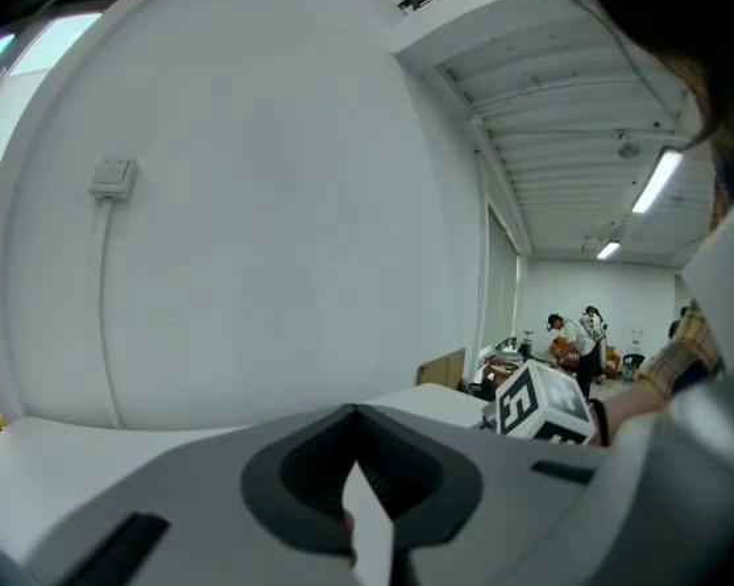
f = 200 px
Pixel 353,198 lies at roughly 618 mm from the camera.
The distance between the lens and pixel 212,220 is 356 mm.
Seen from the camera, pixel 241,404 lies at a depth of 385 mm.
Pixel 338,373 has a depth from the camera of 581 mm.
